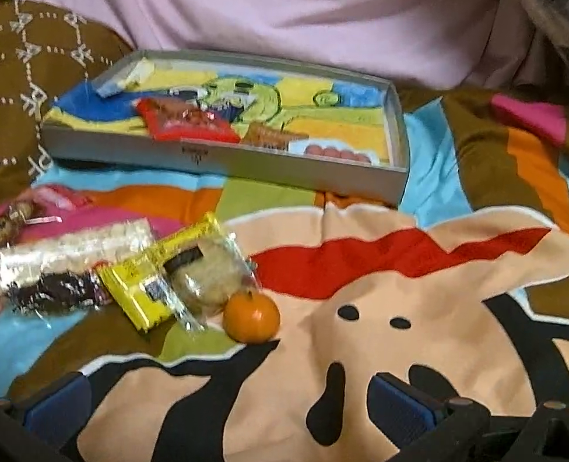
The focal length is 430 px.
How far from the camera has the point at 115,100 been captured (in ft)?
1.601

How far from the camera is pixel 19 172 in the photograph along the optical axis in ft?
1.226

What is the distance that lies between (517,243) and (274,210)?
19.9 centimetres

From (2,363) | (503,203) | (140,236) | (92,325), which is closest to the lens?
(2,363)

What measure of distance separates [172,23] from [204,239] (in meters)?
0.417

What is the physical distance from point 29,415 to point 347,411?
0.502 feet

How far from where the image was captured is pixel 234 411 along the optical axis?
204mm

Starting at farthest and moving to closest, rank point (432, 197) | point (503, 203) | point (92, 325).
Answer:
point (432, 197) → point (503, 203) → point (92, 325)

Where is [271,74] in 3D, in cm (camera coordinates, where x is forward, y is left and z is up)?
(56.4, 1.3, 21.3)

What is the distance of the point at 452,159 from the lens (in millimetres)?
414

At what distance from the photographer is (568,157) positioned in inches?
15.23

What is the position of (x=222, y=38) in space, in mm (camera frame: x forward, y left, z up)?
(558, 78, 270)

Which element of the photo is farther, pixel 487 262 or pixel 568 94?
pixel 568 94

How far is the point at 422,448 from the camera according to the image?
69 mm

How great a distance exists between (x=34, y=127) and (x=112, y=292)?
0.783 feet

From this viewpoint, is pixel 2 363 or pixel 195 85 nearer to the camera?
pixel 2 363

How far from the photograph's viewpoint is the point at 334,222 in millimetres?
352

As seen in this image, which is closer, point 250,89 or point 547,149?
point 547,149

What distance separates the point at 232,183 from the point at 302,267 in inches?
4.05

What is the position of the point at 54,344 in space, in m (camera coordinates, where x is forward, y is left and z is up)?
(0.233, 0.141, -0.069)

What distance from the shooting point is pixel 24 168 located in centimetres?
37.9

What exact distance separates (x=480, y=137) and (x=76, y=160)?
16.83 inches

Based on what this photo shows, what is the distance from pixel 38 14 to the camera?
441 mm
